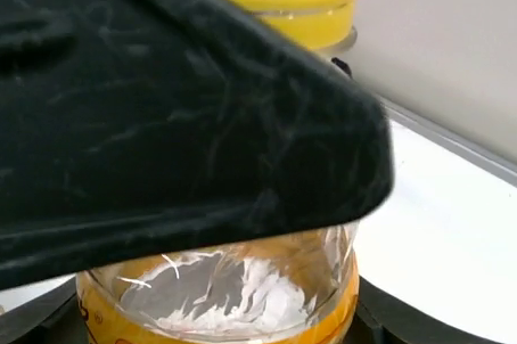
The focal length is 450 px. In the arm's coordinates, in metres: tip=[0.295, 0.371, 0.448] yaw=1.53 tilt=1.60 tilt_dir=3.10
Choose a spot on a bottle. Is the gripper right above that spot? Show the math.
Bottle: at (215, 342)
Where the gripper would land: below the image
Gap right in the image ≈ 0.011 m
Gap up in the image ≈ -0.051 m (as if seen from straight overhead; perspective puts the point's pixel above the landing spot)
Image right, in the arm's axes = (cos(yaw), sin(yaw)) = (cos(1.53), sin(1.53)) = (0.041, 0.999)
Image up, in the arm's axes = (-sin(yaw), cos(yaw)) = (-0.999, 0.041)
Move = gap right × image right + gap up × image up = 0.011 × (0.041, 0.999) + (-0.051) × (-0.999, 0.041) = (0.051, 0.009) m
New position = tip + move = (0.295, 0.371) + (0.051, 0.009) = (0.346, 0.380) m
Distance to move = √(0.051² + 0.009²) = 0.052 m
Lined up (within 0.02 m)? 0.052 ≥ 0.02, so no
